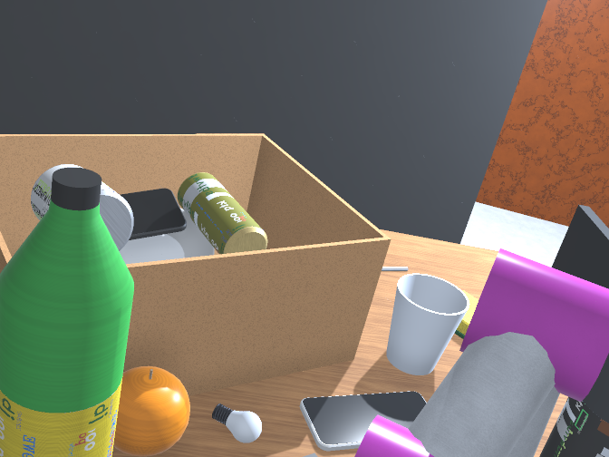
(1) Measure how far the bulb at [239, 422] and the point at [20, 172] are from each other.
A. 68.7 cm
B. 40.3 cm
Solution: B
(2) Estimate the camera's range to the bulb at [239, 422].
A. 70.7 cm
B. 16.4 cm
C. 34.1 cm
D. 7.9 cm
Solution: A
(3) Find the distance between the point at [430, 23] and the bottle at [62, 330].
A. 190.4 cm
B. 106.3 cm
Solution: B
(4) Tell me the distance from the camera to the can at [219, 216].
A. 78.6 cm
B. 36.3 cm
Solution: A
